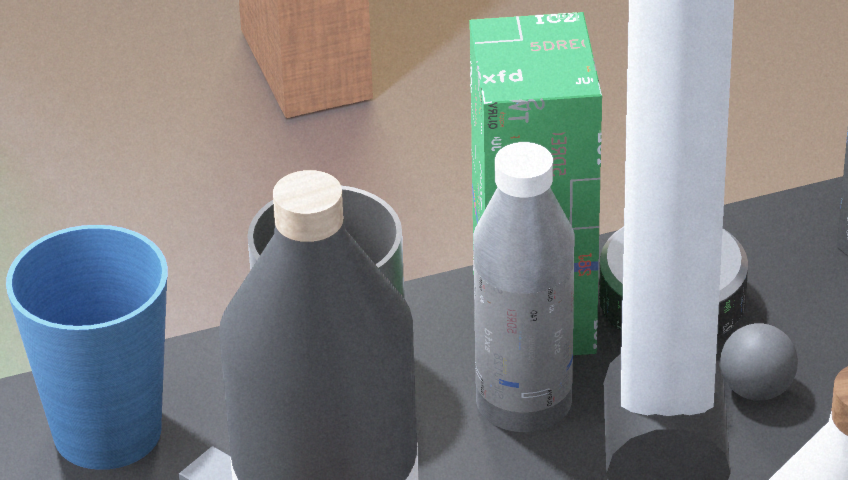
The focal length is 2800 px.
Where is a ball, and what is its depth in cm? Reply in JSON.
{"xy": [759, 362], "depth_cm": 153.4}
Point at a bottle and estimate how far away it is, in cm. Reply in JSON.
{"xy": [318, 352], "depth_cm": 123.1}
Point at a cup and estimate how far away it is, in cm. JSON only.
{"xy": [98, 362], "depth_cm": 146.9}
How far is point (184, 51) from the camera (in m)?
3.348
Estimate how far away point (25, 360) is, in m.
2.931
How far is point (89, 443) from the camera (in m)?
1.517
